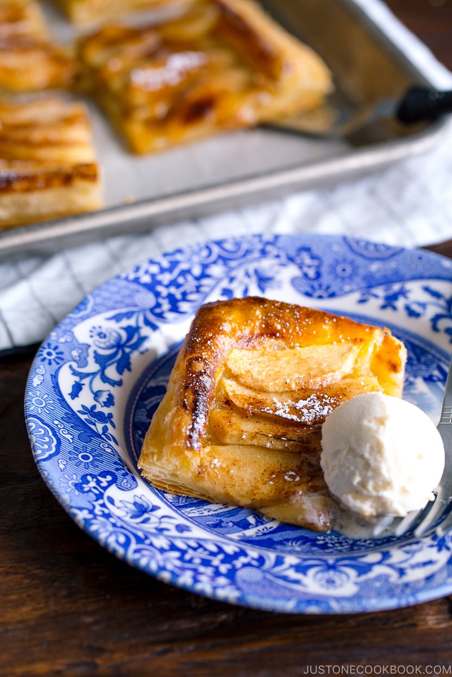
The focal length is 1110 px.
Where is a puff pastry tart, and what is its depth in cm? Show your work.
Location: (263, 405)
Endpoints: (165, 490), (359, 324)
Size in the image = sqrt((359 - 165)**2 + (490 - 324)**2) = 255 px
True size ~ 10.0 cm
Distance = focal length * true size / size in the image = 1110 * 10.0 / 255 = 43.5 cm
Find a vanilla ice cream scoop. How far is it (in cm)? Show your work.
Location: (381, 455)
Endpoints: (333, 412), (429, 500)
Size in the image = sqrt((429 - 333)**2 + (500 - 412)**2) = 130 px
True size ~ 4.8 cm
Distance = focal length * true size / size in the image = 1110 * 4.8 / 130 = 41.0 cm
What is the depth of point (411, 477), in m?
0.405
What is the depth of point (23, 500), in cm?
43.6
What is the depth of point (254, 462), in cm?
42.4
